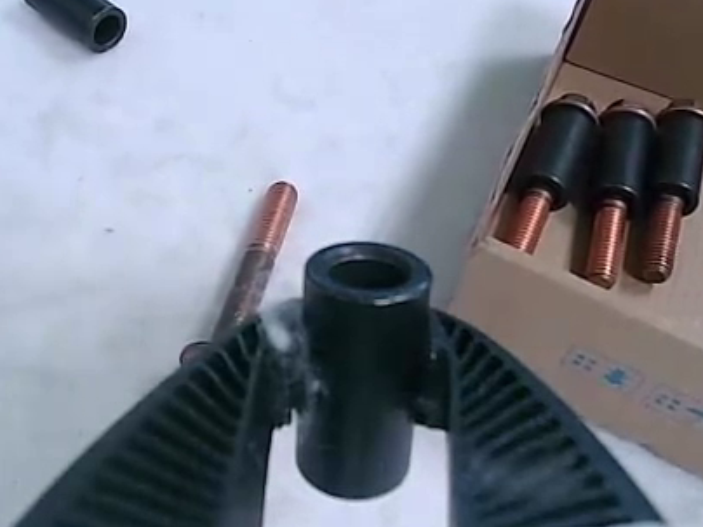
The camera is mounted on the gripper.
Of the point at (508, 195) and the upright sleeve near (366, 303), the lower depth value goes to the upright sleeve near (366, 303).
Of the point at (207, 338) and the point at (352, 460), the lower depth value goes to the point at (352, 460).
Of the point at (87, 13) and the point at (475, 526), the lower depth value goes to the point at (475, 526).
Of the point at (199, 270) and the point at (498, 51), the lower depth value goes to the point at (199, 270).
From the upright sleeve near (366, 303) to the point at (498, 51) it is 0.194 m.
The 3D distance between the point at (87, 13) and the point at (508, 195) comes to 0.148 m.
